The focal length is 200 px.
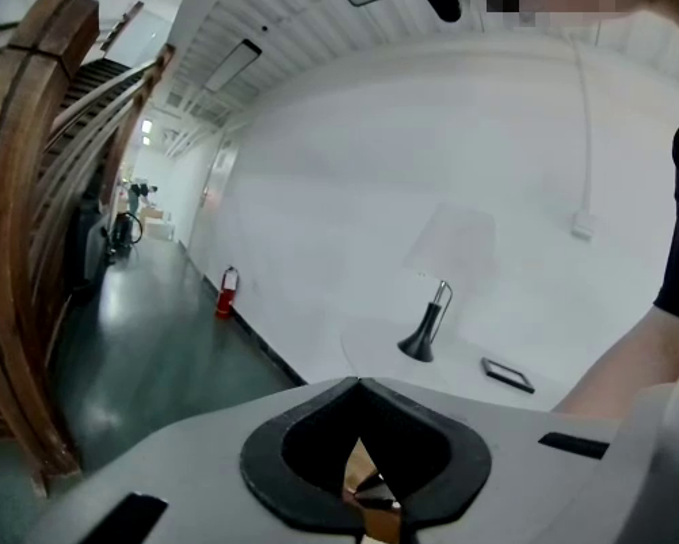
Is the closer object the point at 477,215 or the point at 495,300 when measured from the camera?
the point at 477,215

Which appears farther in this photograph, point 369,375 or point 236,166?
point 236,166

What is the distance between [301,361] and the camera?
121.3 centimetres

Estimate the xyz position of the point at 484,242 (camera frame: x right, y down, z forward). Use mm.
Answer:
(295, -63, 361)

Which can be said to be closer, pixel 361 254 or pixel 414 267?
pixel 414 267

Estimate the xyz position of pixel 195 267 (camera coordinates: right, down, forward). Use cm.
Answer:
(-206.5, -6.8, 266.0)

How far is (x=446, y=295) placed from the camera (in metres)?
0.769

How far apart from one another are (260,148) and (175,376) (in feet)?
6.845

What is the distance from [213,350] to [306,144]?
1.647m

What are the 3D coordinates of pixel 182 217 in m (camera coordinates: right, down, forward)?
(-3.223, -1.118, 3.634)

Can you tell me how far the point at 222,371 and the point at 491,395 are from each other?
4.524 feet

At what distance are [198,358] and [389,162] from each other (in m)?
1.645

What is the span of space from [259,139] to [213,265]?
1496mm

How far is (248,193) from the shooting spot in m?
1.881

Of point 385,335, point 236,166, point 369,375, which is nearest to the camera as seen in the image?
point 369,375

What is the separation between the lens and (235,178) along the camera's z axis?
2167mm

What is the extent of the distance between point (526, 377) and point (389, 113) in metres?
1.431

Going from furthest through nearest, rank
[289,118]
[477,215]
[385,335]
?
[289,118] > [385,335] > [477,215]

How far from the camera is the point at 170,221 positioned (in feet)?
12.316

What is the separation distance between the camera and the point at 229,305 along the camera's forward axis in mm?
1728

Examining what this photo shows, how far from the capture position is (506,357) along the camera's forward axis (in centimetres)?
59.5

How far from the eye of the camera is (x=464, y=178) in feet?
2.487

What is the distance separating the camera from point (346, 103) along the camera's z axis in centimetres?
124.2
